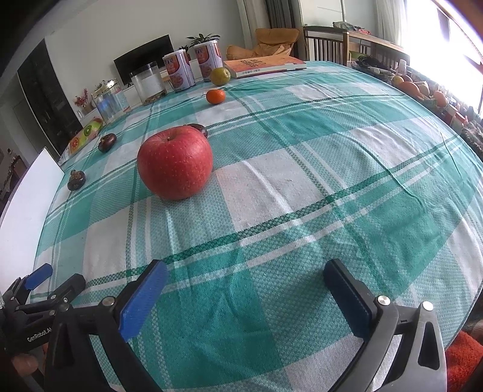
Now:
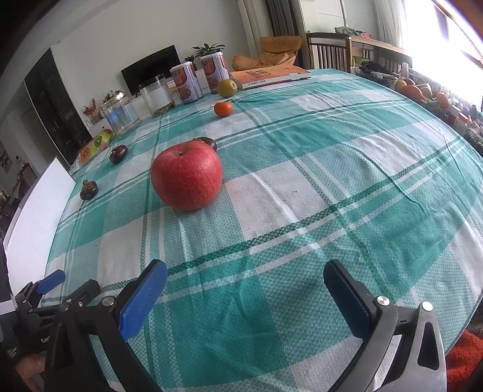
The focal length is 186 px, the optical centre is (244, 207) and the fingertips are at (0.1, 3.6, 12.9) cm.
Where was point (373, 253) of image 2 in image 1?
[371, 248]
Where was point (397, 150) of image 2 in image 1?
[394, 143]
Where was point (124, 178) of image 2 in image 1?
[112, 167]
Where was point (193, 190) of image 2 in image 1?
[181, 177]
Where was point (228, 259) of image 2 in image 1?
[218, 251]
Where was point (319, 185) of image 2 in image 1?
[314, 174]
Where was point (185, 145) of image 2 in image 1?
[173, 130]
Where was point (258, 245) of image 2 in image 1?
[250, 237]
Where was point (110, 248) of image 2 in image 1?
[96, 240]
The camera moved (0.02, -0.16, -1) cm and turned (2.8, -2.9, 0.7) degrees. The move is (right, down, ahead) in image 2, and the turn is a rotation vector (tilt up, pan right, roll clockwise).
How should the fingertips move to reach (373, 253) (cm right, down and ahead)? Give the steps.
Same point in image 1: (371, 248)
Lens distortion: too large to triangulate
Depth: about 11.3 cm
Right of the camera: about 9.7 cm
Down from the camera: about 3.5 cm
From the fingertips = (right, down, depth) - fingertips = (9.7, 3.5, 11.3) - (0.1, 3.6, 12.9) = (9.6, -0.1, -1.6) cm
Between the fingers? no
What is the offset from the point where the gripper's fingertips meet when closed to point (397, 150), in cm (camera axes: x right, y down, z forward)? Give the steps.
Same point in image 1: (394, 143)
Lens distortion: large, but it mostly cancels out here
Without the rotation = (394, 143) rotated by (-2.8, 2.9, -0.7) degrees = (407, 149)
Parallax in x = 407 - 397 = 10 px
Pixels from centre = 407 - 244 = 163 px
Depth = (focal length * move right - pixels from centre * move ahead) / parallax = (186 * 0.02 - 163 * (-1)) / 10 = (3.72 - (-163)) / 10 = 166.72 / 10 = 16.7 cm
Right of the camera: about 19.2 cm
Down from the camera: about -7.2 cm
From the fingertips = (right, down, depth) - fingertips = (19.2, -7.2, 16.7) - (0.1, 3.6, 12.9) = (19.1, -10.8, 3.8) cm
Between the fingers? no
